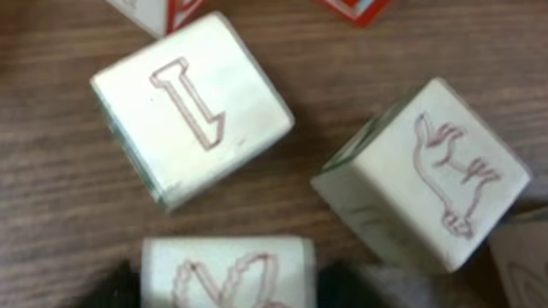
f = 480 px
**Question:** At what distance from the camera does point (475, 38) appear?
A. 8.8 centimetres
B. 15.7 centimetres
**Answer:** B. 15.7 centimetres

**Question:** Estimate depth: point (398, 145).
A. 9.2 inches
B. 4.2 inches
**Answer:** B. 4.2 inches

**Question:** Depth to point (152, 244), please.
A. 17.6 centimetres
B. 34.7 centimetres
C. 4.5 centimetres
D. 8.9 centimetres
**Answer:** D. 8.9 centimetres

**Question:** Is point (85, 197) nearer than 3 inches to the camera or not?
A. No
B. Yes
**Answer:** A. No

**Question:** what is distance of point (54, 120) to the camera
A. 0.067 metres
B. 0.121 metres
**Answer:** B. 0.121 metres

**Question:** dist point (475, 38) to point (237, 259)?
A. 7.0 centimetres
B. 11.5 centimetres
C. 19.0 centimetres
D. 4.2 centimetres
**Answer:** B. 11.5 centimetres

